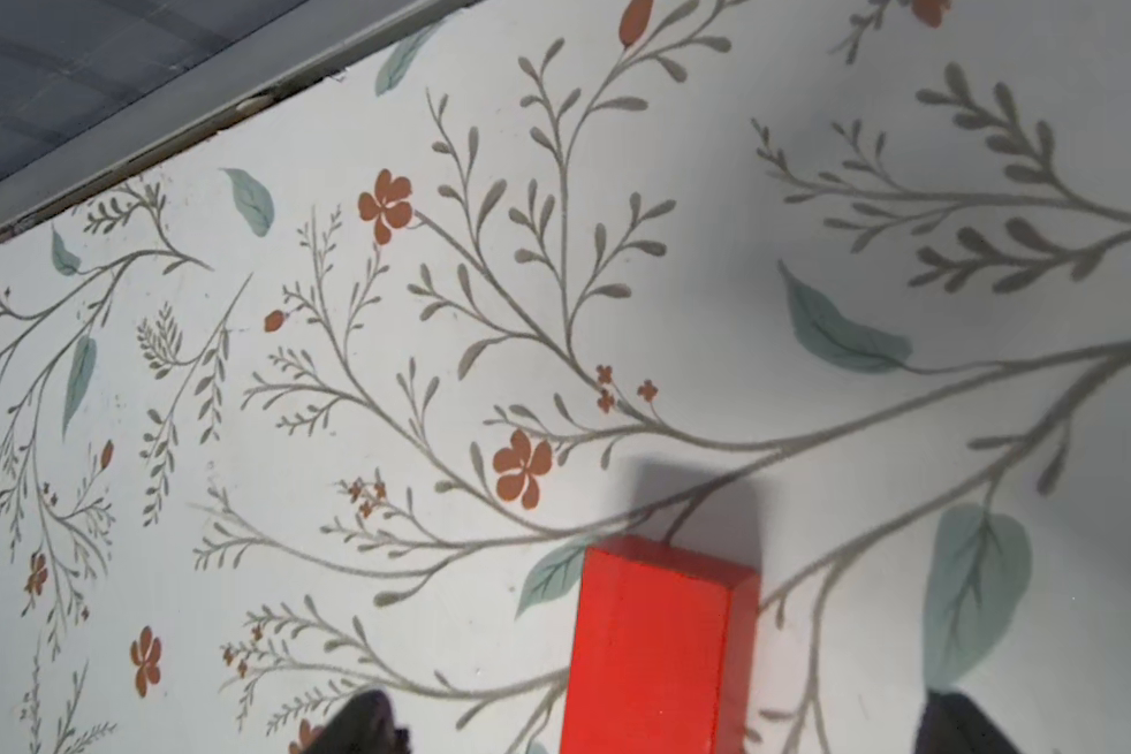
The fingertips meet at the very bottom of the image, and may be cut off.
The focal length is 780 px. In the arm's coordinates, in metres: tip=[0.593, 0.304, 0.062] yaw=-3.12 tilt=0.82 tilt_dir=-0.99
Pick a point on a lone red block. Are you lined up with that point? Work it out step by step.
Lone red block: pixel (649, 752)
Spot straight below the gripper: (800, 659)
Error right in the image ≈ -0.022 m
Error up in the image ≈ -0.014 m
Image right, in the arm's axes = (cos(yaw), sin(yaw)) = (cos(-3.12), sin(-3.12)) = (-1.000, -0.022)
Image up, in the arm's axes = (-sin(yaw), cos(yaw)) = (0.022, -1.000)
Move = error right × image right + error up × image up = -0.022 × (-1.000, -0.022) + (-0.014) × (0.022, -1.000) = (0.022, 0.014) m
New position = tip + move = (0.593, 0.304) + (0.022, 0.014) = (0.615, 0.318) m
Length of the move = √(0.022² + 0.014²) = 0.026 m
Lined up (within 0.02 m)? 0.026 ≥ 0.02, so no
